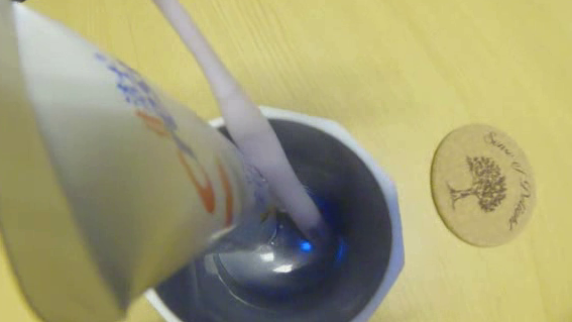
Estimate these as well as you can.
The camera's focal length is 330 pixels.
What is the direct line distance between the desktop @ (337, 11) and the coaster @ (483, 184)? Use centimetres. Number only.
21.7
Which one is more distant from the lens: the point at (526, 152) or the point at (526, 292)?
point at (526, 152)
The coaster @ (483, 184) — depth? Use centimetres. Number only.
22.0
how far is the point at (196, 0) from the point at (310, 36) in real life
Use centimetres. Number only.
12.9
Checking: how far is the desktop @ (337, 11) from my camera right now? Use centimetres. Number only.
27.1
